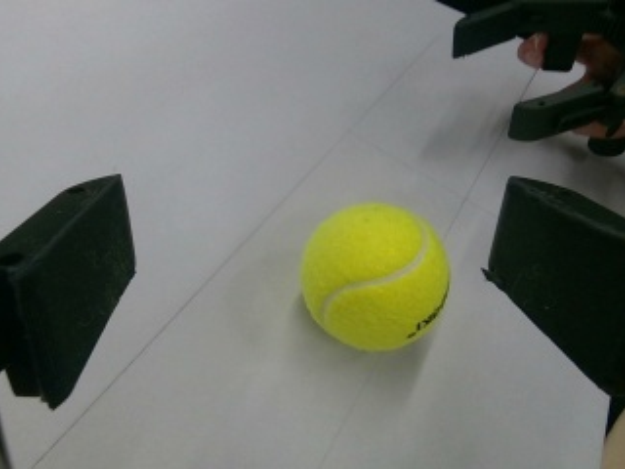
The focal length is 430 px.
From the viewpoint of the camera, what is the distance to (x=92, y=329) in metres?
0.078

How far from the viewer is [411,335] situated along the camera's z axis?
17.9 centimetres

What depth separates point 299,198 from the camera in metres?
0.259

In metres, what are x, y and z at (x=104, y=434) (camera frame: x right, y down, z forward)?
(-0.084, 0.081, 0.165)

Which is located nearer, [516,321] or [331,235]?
[331,235]

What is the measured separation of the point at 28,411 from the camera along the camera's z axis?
6.41 inches

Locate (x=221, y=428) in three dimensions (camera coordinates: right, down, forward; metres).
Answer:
(-0.039, 0.082, 0.176)

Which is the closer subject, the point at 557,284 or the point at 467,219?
the point at 557,284

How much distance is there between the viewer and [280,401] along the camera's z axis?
18.9 centimetres

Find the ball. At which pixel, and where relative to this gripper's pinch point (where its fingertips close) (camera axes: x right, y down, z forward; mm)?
(375, 274), offset (27, 20, 61)

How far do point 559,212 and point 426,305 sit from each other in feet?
0.320

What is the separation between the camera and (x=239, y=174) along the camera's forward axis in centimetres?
25.9

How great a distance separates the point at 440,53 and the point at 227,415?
361 mm

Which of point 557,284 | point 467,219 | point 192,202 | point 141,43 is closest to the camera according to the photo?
point 557,284

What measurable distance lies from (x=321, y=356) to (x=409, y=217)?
7.9cm

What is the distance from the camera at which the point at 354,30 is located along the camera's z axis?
0.389m

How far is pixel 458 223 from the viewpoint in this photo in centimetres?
27.6

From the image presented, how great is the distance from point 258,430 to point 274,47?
290mm
